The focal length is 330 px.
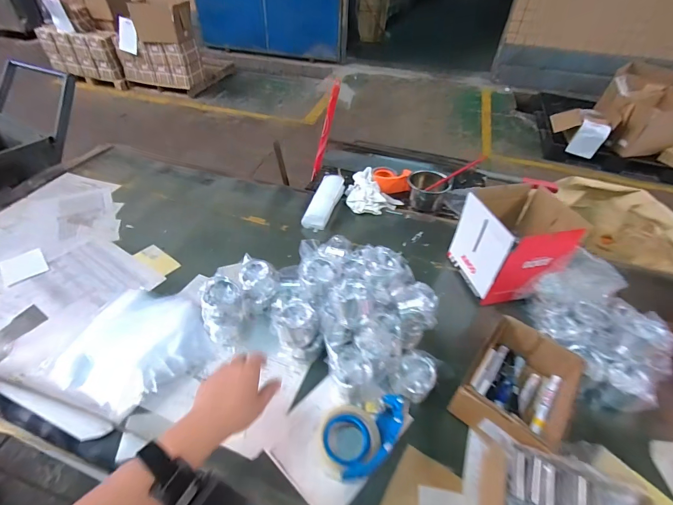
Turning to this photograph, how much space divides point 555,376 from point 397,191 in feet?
2.216

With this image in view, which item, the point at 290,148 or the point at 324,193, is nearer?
the point at 324,193

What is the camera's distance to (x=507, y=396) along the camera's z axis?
60.9 cm

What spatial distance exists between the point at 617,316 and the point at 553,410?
30.2 centimetres

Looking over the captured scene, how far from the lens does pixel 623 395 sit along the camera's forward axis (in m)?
0.598

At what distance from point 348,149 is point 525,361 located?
37.37 inches

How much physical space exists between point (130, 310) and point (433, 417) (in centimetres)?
63.9

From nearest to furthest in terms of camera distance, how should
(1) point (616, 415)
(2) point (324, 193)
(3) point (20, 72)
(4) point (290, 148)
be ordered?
(1) point (616, 415) → (2) point (324, 193) → (3) point (20, 72) → (4) point (290, 148)

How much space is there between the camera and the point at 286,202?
1.016m

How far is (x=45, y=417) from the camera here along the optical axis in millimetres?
549

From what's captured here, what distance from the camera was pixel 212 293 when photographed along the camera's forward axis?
665mm

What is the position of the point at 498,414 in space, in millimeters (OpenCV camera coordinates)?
(250, 250, 519)

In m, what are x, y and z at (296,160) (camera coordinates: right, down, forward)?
(-0.316, -0.734, 2.654)

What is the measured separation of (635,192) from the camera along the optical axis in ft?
4.007

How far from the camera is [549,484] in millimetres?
458

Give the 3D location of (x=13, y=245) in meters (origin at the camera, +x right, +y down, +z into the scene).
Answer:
(-0.823, -0.017, 0.842)

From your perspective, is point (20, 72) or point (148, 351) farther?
point (20, 72)

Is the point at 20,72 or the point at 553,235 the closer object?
the point at 553,235

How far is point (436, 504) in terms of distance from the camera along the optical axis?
499mm

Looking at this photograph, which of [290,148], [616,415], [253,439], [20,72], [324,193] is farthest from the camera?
[290,148]

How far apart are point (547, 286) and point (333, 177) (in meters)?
0.653

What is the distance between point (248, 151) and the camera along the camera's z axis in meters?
2.454

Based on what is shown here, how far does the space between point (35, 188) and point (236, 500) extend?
107.0 cm
